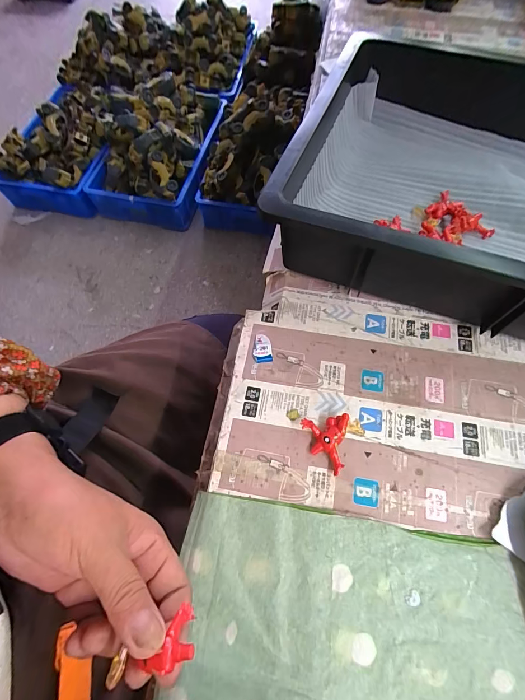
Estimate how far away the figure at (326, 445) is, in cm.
27.8
